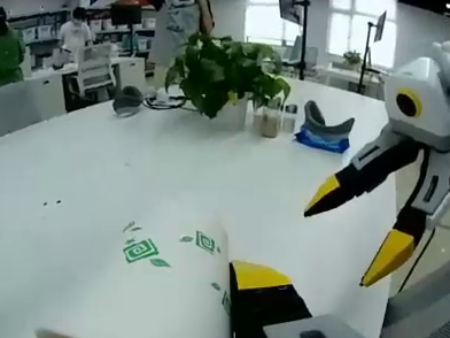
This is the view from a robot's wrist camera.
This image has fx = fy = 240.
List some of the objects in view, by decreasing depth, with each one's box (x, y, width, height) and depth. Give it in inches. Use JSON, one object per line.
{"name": "green potted plant", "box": [343, 51, 19, 16], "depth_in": 135.9}
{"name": "black monitor", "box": [110, 3, 32, 22], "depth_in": 128.2}
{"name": "gray mesh chair", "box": [77, 45, 38, 56], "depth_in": 97.5}
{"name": "gray curved object", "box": [113, 86, 30, 30], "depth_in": 35.3}
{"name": "small glass jar", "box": [282, 103, 15, 32], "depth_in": 31.7}
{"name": "small glass jar", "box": [261, 99, 20, 39], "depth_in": 30.8}
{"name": "blue tissue pack", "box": [295, 125, 55, 28], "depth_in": 29.4}
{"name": "gray curved object", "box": [304, 100, 51, 40], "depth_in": 28.1}
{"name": "green potted plant", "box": [165, 33, 125, 91], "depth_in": 26.7}

